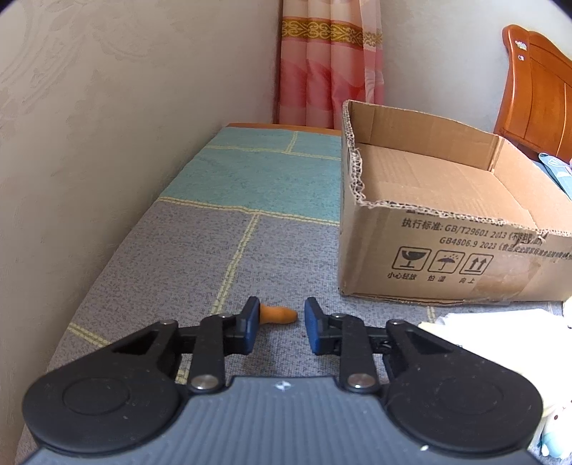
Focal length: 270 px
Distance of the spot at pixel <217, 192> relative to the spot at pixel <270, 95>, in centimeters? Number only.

52.4

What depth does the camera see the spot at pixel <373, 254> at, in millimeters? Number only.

141

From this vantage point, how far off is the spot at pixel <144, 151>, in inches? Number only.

9.3

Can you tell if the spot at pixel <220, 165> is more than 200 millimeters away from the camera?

Yes.

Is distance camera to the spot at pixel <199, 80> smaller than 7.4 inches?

No.

